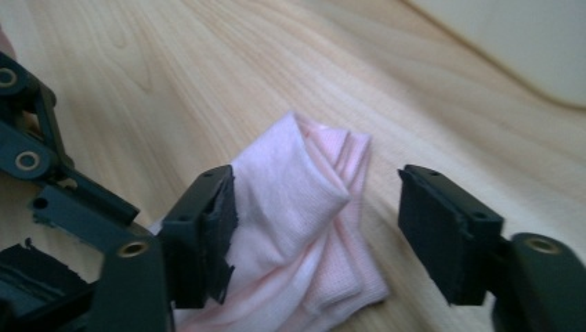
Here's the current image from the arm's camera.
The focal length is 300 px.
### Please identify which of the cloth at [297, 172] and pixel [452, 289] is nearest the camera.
Pixel [452, 289].

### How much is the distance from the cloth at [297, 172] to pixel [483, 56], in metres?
0.113 m.

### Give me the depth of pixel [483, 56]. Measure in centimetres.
13.8 cm.

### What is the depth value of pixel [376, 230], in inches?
4.4 in.

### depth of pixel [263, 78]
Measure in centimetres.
15.5 cm.

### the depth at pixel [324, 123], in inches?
5.3 in.

